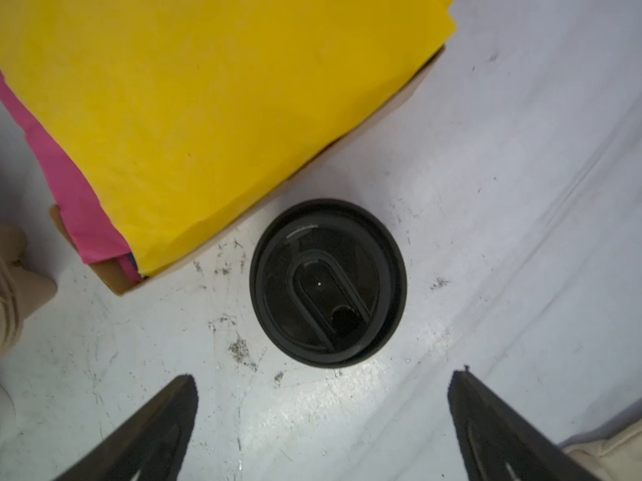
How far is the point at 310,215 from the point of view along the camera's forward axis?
0.476ft

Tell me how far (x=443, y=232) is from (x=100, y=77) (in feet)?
0.733

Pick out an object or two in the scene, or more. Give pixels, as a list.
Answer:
- black round lid [327, 283]

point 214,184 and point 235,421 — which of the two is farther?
point 235,421

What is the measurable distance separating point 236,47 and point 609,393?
0.325m

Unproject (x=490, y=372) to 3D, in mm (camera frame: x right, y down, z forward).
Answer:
(124, 90, 201)

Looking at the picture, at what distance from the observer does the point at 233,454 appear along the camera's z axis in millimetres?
224

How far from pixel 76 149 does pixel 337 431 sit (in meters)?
0.249

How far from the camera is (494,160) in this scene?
0.180m

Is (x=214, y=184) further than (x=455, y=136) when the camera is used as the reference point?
No

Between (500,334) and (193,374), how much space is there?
0.233m

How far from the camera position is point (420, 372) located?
204mm

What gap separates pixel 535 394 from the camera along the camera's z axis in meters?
0.201

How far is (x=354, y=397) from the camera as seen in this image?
0.690ft

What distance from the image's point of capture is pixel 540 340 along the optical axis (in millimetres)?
195

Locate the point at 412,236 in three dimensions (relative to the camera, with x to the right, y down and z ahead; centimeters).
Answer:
(6.4, -0.3, 19.0)

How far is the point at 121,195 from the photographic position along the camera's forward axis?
15.3 cm

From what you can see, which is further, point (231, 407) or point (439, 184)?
point (231, 407)
